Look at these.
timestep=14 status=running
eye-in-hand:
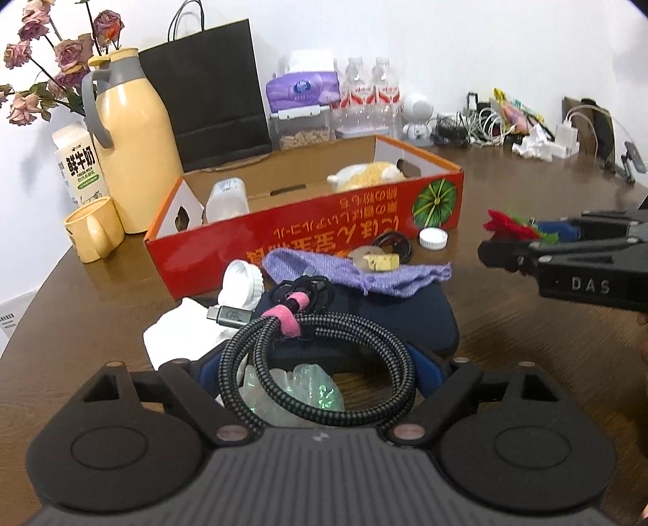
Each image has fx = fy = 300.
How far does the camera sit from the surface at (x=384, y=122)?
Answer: ~64.7 cm
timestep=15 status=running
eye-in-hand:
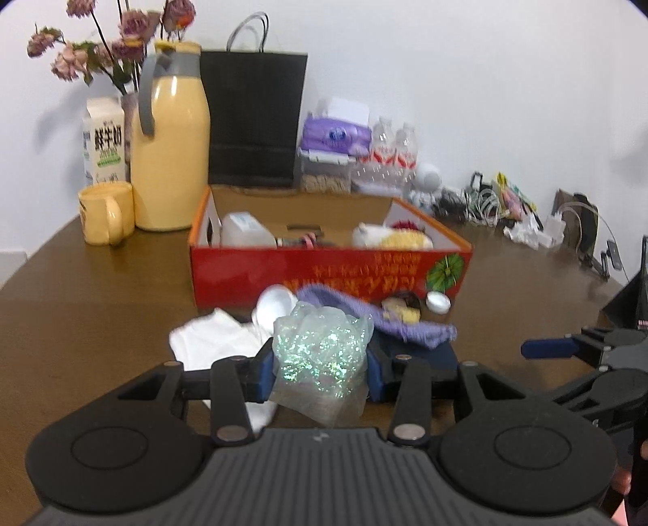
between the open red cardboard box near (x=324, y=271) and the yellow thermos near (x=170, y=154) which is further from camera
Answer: The yellow thermos
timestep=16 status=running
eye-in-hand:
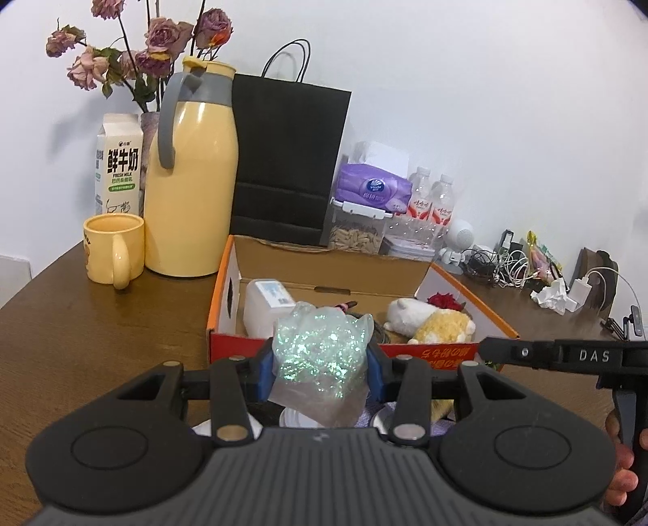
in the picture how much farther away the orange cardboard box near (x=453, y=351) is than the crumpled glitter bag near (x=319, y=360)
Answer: ~13.6 cm
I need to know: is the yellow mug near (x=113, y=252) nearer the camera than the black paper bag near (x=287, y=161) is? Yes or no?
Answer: Yes
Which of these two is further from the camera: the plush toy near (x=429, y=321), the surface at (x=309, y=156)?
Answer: The surface at (x=309, y=156)
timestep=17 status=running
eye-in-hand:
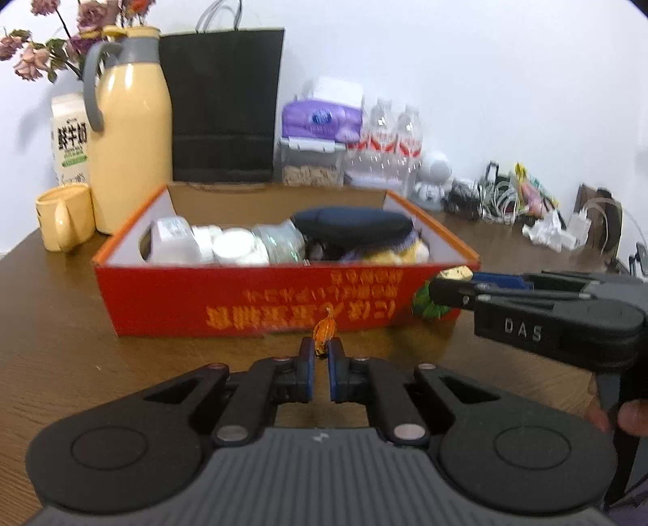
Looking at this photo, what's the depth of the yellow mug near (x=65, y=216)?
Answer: ~28.1 cm
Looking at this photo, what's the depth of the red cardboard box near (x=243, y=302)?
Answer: ~21.8 cm
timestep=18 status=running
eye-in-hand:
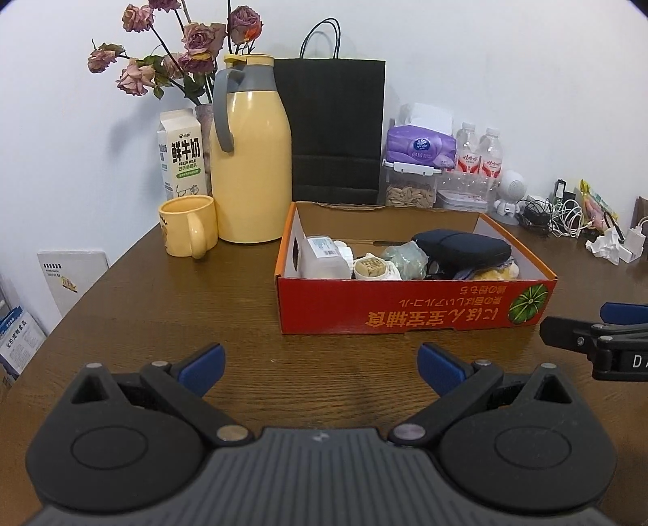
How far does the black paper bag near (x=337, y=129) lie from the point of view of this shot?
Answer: ~54.0 cm
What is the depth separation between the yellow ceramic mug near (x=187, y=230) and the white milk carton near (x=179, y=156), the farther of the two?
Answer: ~6.7 cm
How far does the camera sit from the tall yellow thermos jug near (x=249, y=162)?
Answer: ~43.3 cm
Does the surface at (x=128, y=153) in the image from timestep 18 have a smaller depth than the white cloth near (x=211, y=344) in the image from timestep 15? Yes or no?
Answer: No
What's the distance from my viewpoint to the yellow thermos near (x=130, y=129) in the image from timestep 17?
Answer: ~31.6 cm
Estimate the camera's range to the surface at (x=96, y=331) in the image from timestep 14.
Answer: ~25.6 cm
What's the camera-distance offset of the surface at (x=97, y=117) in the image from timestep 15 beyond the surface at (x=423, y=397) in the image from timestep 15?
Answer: ~30.4 cm
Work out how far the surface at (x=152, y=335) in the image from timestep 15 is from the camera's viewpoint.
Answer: ~24.5 cm
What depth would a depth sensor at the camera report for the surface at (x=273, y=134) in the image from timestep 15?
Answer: ~55.2 cm
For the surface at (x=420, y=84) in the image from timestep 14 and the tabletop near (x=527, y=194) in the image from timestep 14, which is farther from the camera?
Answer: The surface at (x=420, y=84) in the image from timestep 14
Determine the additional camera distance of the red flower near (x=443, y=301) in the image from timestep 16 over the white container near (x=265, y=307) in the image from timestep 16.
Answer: ~14.0 cm
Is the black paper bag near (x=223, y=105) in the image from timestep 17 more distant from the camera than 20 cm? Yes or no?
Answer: Yes
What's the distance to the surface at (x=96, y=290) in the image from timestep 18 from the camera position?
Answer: ~36.6 cm
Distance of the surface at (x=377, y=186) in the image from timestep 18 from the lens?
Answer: ~58.6 cm
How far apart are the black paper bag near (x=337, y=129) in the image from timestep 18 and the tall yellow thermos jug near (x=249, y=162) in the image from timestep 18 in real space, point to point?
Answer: ~20.5 cm
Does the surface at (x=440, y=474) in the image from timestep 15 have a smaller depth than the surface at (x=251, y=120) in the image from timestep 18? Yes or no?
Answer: Yes
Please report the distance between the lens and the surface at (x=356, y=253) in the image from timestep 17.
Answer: ~26.7 cm
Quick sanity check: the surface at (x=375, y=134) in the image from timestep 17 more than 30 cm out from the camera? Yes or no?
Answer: Yes
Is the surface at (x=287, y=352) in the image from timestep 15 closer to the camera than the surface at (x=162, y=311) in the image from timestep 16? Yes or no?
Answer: Yes
